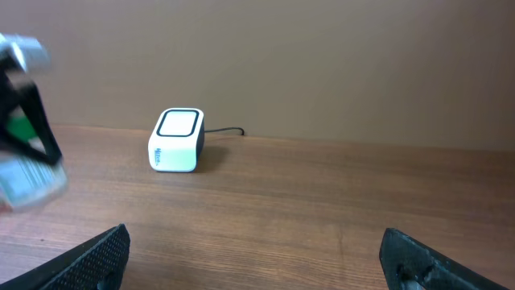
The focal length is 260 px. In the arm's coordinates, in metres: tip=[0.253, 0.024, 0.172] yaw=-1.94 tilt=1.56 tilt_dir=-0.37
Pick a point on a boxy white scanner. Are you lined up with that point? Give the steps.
Boxy white scanner: at (175, 142)
Where the gripper would land if lowered vertically: below the picture
Gap right in the picture ≈ -0.146 m
Gap up in the picture ≈ 0.362 m
Picture right, in the arm's axes = (cos(yaw), sin(yaw)) = (cos(-1.94), sin(-1.94)) = (-0.361, -0.933)
Picture up, in the arm's axes = (-sin(yaw), cos(yaw)) = (0.933, -0.361)
Move = gap right * picture right + gap up * picture up = -0.146 * (-0.361, -0.933) + 0.362 * (0.933, -0.361) = (0.390, 0.006) m
New position = tip + move = (0.253, 0.024) + (0.390, 0.006) = (0.643, 0.030) m
Distance to move = sqrt(0.390^2 + 0.006^2) = 0.390 m
Lined up (within 0.02 m)? 0.390 >= 0.02, so no
